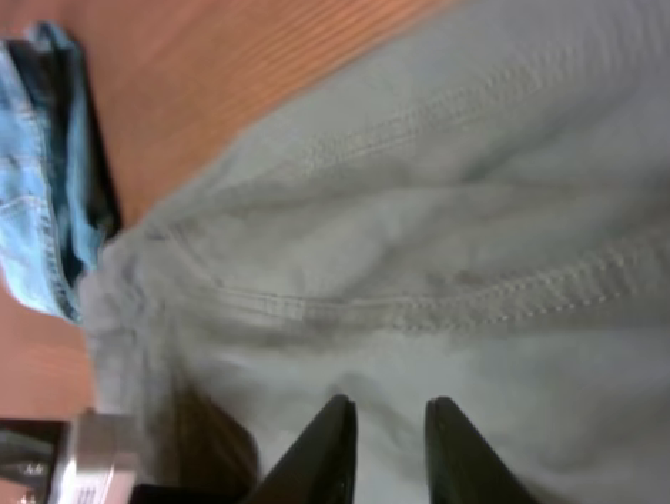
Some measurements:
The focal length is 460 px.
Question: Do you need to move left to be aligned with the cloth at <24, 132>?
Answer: yep

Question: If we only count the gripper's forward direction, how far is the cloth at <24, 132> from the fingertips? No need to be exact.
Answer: 11 inches

